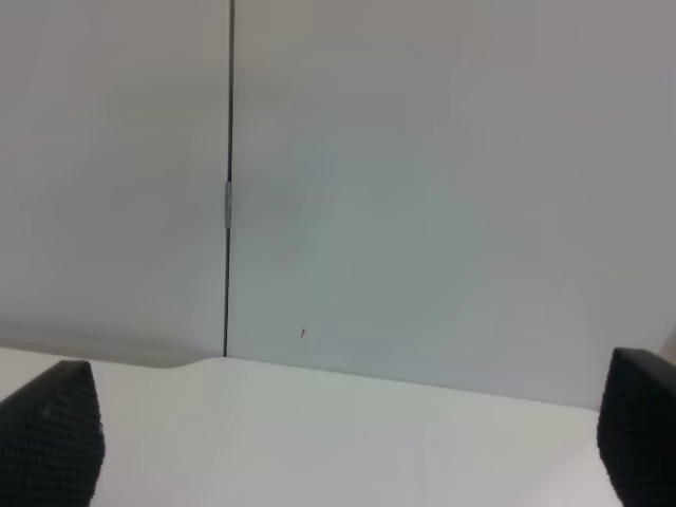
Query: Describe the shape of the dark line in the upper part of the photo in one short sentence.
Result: It is a thin, nearly straight vertical line.
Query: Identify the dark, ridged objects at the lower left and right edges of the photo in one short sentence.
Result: They appear to be the fingers of the gripper.
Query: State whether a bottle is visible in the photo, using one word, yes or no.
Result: No
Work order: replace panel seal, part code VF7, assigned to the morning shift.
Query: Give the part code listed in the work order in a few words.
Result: Part code VF7
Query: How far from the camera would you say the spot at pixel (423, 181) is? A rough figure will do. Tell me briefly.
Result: About 51 centimetres from the camera.
